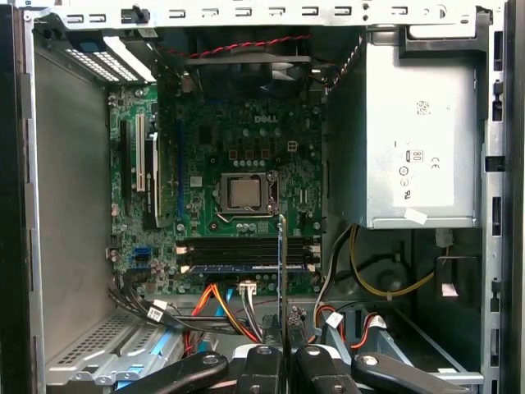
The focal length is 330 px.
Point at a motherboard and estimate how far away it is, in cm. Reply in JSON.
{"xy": [207, 171], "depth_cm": 37.4}
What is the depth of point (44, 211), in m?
0.27
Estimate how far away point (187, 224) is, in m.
0.38
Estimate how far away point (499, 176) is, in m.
0.22
